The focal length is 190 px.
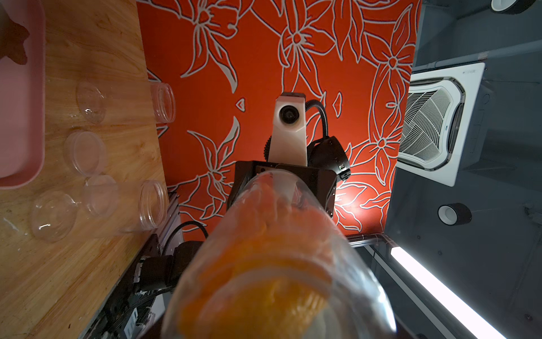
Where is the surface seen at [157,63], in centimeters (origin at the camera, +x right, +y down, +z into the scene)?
(-36.3, -29.2, 58.9)

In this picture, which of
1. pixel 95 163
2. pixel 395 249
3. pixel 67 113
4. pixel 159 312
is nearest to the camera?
pixel 159 312

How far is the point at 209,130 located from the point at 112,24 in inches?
13.46

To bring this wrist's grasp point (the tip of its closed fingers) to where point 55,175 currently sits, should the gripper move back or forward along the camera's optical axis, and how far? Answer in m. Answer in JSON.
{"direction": "forward", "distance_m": 0.148}

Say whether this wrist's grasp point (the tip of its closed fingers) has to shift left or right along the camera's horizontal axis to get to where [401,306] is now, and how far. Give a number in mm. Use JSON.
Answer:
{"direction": "right", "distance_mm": 47}

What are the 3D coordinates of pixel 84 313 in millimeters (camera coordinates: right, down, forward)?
(-275, 204, 275)

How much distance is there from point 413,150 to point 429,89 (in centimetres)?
53.9

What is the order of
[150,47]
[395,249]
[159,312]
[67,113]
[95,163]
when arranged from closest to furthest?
[159,312], [67,113], [95,163], [150,47], [395,249]

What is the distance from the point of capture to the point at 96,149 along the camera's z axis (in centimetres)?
30.5

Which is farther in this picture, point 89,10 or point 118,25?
point 118,25

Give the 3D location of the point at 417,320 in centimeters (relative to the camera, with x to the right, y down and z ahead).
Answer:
(4.8, 4.9, 6.3)

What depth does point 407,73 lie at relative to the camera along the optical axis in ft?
2.419

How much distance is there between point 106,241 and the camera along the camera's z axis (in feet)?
1.068

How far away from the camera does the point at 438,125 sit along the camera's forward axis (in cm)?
165.5

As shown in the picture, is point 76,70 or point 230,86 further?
point 230,86

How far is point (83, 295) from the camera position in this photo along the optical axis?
0.276 m

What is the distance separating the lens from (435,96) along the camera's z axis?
1665 millimetres

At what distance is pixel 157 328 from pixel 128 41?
0.551 metres

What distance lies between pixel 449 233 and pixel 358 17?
110.21 inches

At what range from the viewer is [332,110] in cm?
72.4

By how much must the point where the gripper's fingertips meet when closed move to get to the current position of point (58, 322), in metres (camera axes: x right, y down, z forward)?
(-0.270, 0.135, 0.142)

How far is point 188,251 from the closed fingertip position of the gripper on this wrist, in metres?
0.429

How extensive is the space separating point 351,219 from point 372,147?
0.321 m

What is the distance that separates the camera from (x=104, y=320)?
1.042 ft

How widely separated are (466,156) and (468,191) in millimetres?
773

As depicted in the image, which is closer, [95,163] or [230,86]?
[95,163]

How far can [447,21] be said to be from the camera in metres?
2.132
